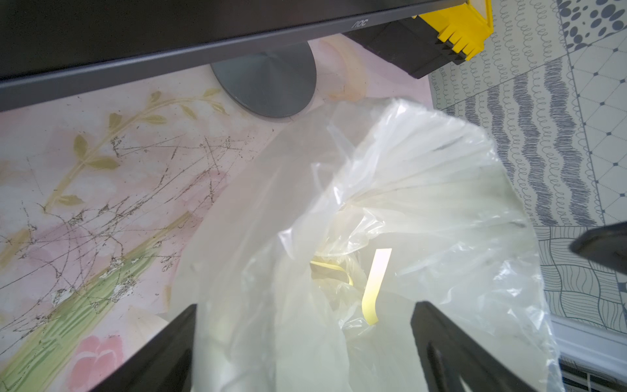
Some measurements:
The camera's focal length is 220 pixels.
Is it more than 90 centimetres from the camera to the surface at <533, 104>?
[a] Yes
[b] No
[b]
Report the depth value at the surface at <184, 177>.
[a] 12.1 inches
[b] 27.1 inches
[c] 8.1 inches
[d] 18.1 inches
[a]
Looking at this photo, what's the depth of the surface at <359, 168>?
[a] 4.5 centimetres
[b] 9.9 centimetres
[b]
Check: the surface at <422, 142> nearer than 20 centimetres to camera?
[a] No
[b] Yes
[b]
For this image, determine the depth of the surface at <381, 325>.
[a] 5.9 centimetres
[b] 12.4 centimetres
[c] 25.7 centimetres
[c]
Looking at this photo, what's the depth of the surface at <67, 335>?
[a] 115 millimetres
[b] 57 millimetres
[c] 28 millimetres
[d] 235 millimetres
[d]
